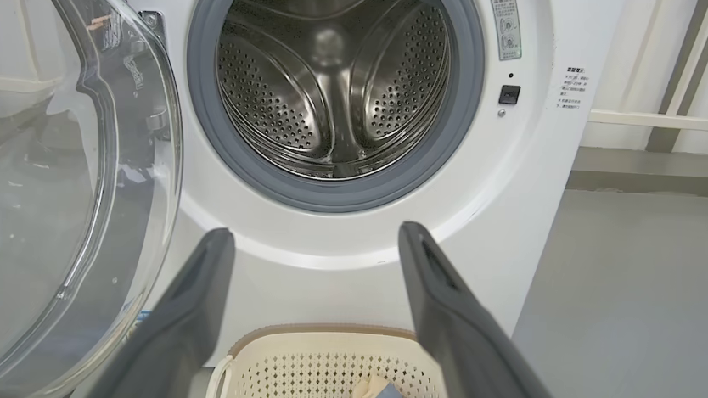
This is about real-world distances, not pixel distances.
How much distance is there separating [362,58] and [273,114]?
121mm

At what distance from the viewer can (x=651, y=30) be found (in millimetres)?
1216

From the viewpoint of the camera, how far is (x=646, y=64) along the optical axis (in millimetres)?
1277

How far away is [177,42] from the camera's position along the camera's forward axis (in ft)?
1.310

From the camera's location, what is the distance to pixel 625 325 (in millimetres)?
818

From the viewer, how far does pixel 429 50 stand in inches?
17.61

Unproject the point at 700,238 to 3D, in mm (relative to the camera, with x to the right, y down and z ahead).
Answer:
(904, 101, 1135)

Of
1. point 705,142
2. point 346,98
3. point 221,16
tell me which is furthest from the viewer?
point 705,142

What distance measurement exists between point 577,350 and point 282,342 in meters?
0.513

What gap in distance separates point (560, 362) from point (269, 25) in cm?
68.4

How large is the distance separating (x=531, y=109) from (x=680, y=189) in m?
1.246

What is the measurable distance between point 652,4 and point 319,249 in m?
1.281

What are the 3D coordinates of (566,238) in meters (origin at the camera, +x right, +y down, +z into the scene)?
(0.527, 0.099, 1.085)

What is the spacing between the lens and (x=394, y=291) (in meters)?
0.571

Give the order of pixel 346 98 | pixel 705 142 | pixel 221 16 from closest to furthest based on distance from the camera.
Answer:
pixel 221 16, pixel 346 98, pixel 705 142

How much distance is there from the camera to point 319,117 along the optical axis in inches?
19.59

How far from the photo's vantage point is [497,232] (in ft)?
1.770

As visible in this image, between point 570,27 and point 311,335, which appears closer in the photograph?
point 570,27

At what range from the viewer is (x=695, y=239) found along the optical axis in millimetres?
1125

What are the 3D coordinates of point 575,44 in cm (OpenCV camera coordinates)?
(23.0, -16.0, 43.5)

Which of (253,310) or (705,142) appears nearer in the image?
(253,310)

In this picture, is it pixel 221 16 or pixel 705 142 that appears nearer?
pixel 221 16

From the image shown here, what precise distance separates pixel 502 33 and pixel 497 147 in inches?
5.14
